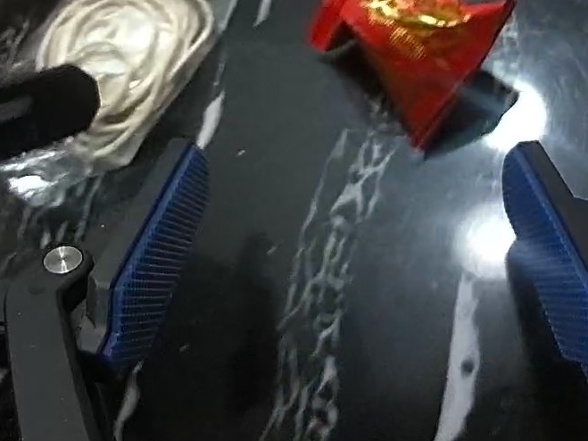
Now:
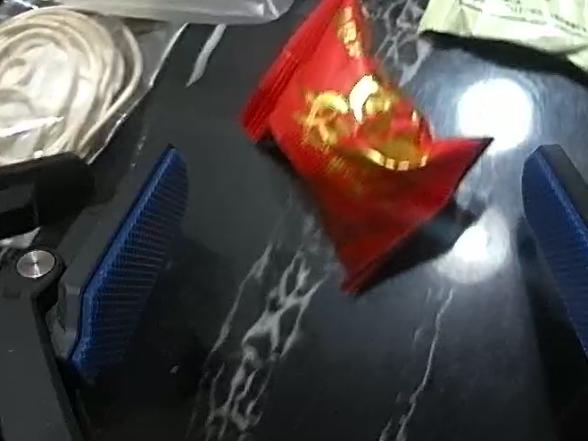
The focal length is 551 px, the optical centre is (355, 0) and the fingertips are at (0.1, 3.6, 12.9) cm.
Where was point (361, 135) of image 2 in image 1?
[416, 6]
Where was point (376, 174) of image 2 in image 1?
[431, 34]
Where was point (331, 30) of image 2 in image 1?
out of view
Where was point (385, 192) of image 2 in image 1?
[440, 50]
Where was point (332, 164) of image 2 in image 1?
[396, 33]
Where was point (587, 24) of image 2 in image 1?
out of view
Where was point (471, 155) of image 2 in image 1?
[501, 17]
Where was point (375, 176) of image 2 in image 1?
[430, 35]
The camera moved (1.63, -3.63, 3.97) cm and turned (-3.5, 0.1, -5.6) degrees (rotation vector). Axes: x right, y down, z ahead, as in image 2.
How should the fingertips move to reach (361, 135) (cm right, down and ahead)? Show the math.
In image 1: (416, 6)
Lens distortion: small
With the camera's turn undone = (416, 6) rotated by (3.5, -0.1, 5.6) degrees = (416, -22)
Shift in y = -22 - 135 = -157 px
Pixels from centre = -22 - 0 = -22 px
Depth = (focal length * move down - pixels from centre * move ahead) / shift = (551 * (-3.63) - (-22) * 3.97) / (-157) = (-2000.13 - (-87.34)) / (-157) = -1912.79 / (-157) = 12.2 cm
Right of the camera = (x - centre x) * depth / focal length = (361 - 355) * 12.2 / 551 = 0.1 cm
Down from the camera = (y - centre y) * depth / focal length = (135 - 0) * 12.2 / 551 = 3.0 cm
Offset = (right, down, depth) - fingertips = (0.1, 3.0, 12.2) - (0.1, 3.6, 12.9) = (0.0, -0.6, -0.7) cm
Would closing now pinch that exact spot? yes
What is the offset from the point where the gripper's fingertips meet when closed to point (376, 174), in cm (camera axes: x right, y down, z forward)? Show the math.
In image 1: (431, 34)
Lens distortion: small
With the camera's turn undone = (431, 34) rotated by (3.5, -0.1, 5.6) degrees = (428, 8)
Shift in y = 8 - 174 = -166 px
Pixels from centre = 8 - 0 = 8 px
Depth = (focal length * move down - pixels from centre * move ahead) / shift = (551 * (-3.63) - 8 * 3.97) / (-166) = (-2000.13 - 31.76) / (-166) = -2031.89 / (-166) = 12.2 cm
Right of the camera: about 0.5 cm
Down from the camera: about 4.0 cm
Offset = (right, down, depth) - fingertips = (0.5, 4.0, 12.2) - (0.1, 3.6, 12.9) = (0.4, 0.4, -0.7) cm
Would closing now pinch that exact spot? yes
